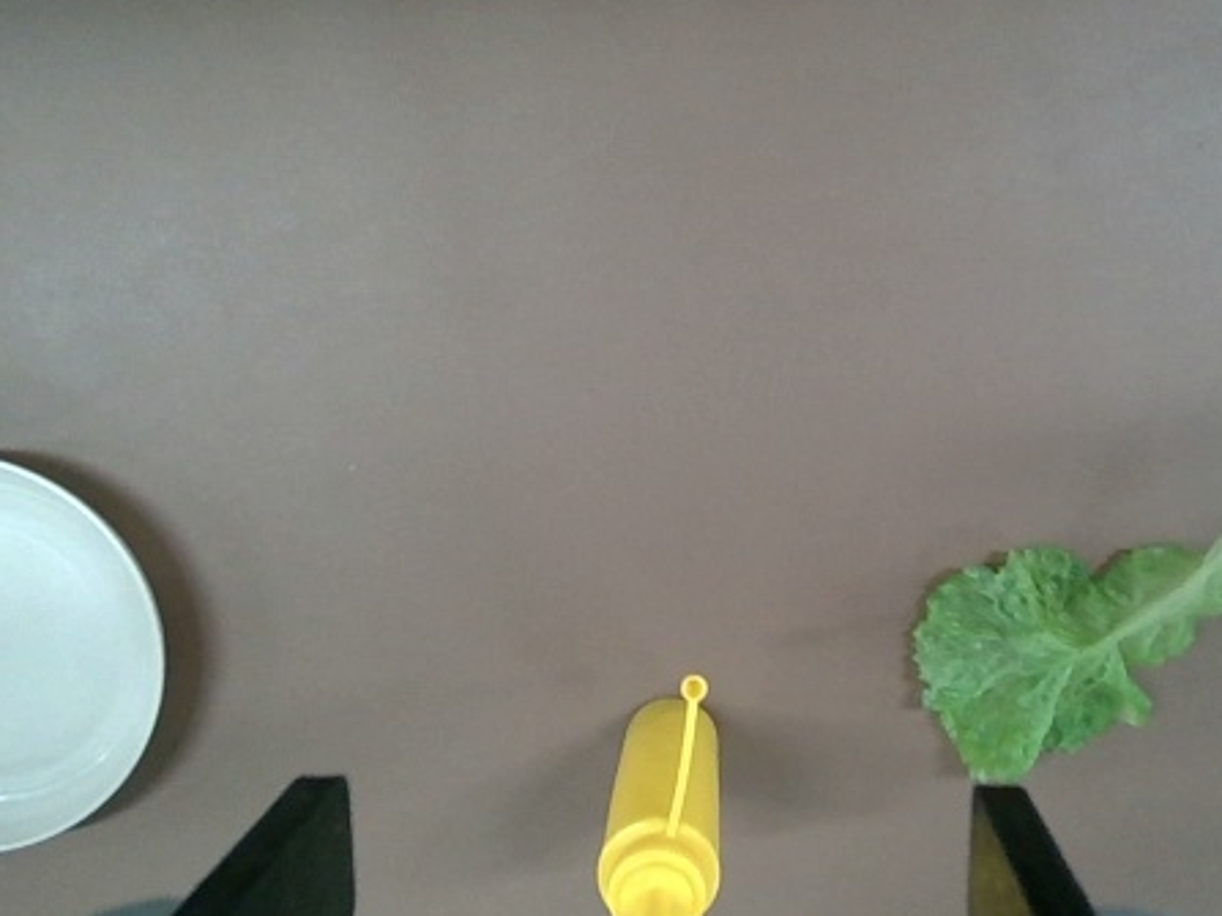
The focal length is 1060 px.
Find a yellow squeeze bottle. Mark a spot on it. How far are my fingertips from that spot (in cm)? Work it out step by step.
Where the fingertips would meet: at (670, 808), depth ≈ 16.4 cm
Yellow squeeze bottle: at (662, 827), depth ≈ 41.6 cm
Ahead = object depth − fingertip depth = 41.6 − 16.4 = 25.2 cm
Right of the fingertips ≈ -2.0 cm
Down from the fingertips ≈ 10.0 cm
Distance = √(ahead² + right² + down²) = √(25.2² + (-2.0)² + 10.0²) = 27.2 cm
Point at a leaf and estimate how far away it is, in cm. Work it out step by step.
Position in the image: (1034, 638)
Opposite edges: (1047, 548), (1128, 722)
Size in pixels = √((1128 − 1047)² + (722 − 548)²) = 192 px
Physical size ≈ 10.1 cm
Distance = focal length × physical size / size in pixels = 1060 × 10.1 / 192 = 55.8 cm
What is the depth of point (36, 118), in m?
0.507
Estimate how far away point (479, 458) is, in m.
0.531
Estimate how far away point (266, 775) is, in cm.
54.2
